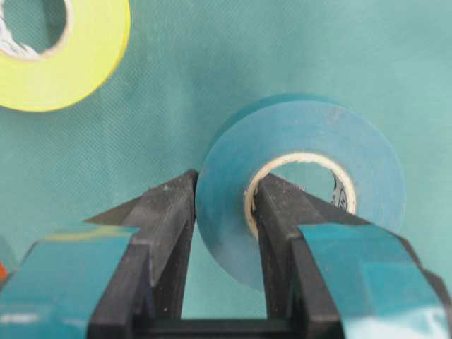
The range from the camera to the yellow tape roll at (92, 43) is 18cm.
